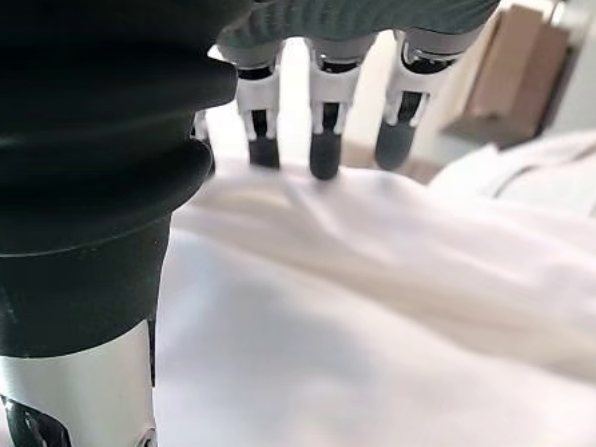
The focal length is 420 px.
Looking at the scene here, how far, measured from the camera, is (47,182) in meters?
0.067

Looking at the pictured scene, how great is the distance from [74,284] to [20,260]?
11 mm

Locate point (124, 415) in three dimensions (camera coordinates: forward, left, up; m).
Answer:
(0.109, 0.048, -0.054)

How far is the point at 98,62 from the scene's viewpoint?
60mm

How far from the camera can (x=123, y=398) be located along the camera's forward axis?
10.6cm

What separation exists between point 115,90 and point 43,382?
0.076m

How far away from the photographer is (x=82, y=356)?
9.3cm

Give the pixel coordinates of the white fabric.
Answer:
(392,368)

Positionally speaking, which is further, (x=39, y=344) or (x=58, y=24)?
(x=39, y=344)

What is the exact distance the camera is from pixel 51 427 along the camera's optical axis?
103mm

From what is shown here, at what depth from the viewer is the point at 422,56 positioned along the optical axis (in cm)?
17.5

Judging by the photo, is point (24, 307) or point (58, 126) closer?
point (58, 126)

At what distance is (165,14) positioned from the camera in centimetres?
6.2

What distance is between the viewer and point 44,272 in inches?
3.17

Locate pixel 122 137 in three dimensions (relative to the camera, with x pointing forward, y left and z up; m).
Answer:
(0.069, 0.029, 0.014)

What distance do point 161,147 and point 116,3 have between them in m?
0.025
